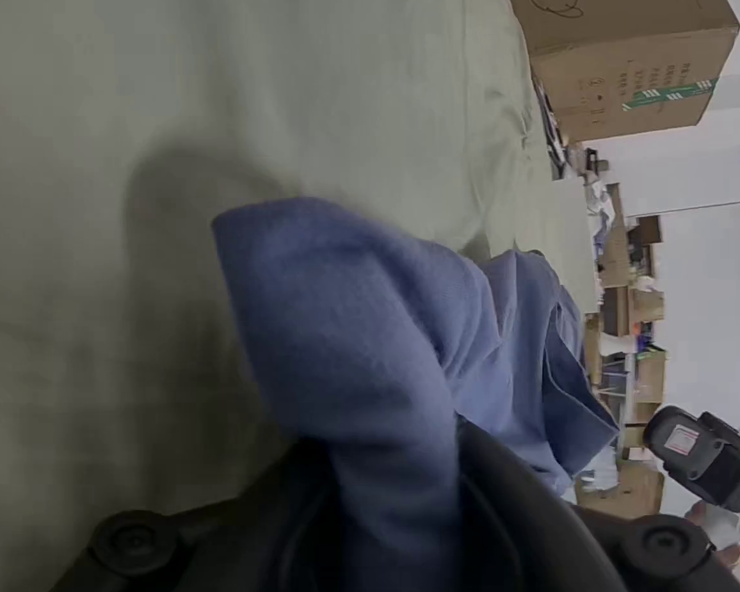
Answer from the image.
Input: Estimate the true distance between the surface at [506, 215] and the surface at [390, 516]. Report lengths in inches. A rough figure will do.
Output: I'd say 10 in.
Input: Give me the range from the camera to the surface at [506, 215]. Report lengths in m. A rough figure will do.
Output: I'd say 0.27 m.
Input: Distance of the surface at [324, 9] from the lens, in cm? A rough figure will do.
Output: 10 cm.
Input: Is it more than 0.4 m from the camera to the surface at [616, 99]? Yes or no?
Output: Yes
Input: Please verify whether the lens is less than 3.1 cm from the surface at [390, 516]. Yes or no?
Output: No
